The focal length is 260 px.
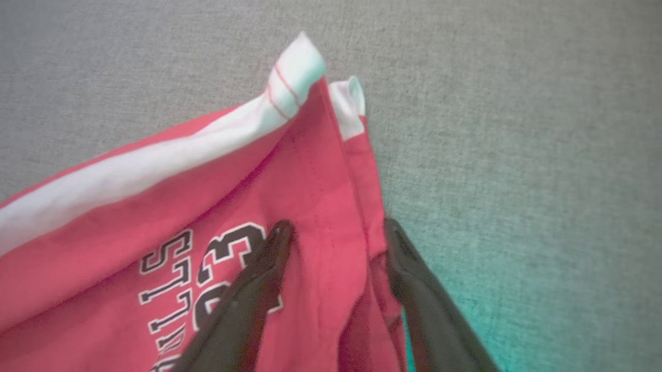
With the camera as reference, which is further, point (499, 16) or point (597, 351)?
point (499, 16)

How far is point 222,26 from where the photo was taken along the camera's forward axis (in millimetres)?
119

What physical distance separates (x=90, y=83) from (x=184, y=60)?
56mm

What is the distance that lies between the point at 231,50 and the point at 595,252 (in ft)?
0.535

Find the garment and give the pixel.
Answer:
(129, 216)

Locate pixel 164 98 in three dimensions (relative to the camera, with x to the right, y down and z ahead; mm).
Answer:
(-78, -51, 117)

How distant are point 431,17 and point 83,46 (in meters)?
0.181

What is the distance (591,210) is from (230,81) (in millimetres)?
148

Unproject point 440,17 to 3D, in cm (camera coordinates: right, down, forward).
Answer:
(4.6, -8.0, 10.5)

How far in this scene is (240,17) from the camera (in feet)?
0.389

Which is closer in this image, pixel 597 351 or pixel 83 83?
pixel 597 351

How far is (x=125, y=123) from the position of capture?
119 millimetres

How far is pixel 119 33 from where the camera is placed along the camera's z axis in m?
0.129

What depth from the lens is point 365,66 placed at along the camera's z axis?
106mm

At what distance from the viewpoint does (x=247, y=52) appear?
115 millimetres

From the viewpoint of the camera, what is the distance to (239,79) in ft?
0.371

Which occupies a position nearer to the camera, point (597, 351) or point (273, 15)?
point (597, 351)

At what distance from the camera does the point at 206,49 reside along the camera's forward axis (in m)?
0.118
